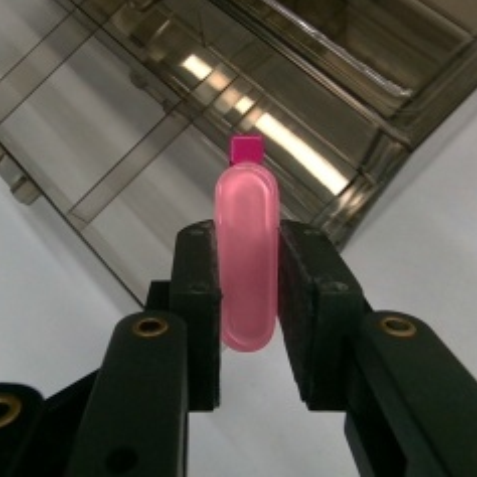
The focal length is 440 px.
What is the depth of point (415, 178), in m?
0.209
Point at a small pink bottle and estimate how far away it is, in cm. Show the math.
Pixel: (246, 188)
Opposite edges: (247, 135), (247, 351)
Span in pixels = 351 - 135 = 216 px
True span ≈ 4.9 cm
Distance = focal length * true span / span in pixels = 440 * 4.9 / 216 = 10.0 cm
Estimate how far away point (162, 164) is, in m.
0.226
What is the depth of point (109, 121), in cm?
23.8
